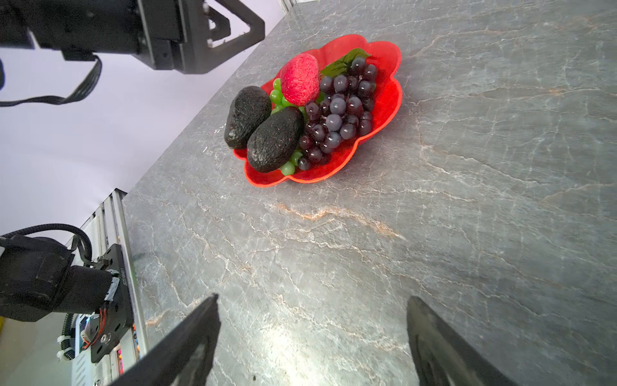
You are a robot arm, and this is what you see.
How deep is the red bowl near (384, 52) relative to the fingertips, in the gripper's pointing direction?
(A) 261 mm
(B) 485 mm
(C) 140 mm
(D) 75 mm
A
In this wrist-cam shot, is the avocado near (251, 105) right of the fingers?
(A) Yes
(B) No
B
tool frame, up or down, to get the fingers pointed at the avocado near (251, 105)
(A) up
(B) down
A
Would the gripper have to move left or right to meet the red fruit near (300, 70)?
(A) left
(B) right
A
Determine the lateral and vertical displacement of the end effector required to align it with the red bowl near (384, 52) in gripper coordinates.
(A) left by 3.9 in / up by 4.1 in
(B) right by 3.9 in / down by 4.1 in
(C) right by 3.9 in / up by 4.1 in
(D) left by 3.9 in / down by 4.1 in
C
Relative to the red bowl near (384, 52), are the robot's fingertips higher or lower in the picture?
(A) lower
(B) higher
A
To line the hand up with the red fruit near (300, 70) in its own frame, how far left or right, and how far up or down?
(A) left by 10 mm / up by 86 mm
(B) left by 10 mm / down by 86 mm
A
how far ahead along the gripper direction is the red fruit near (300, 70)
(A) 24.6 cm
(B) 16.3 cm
A
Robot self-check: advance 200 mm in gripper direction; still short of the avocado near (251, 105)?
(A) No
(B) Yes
B
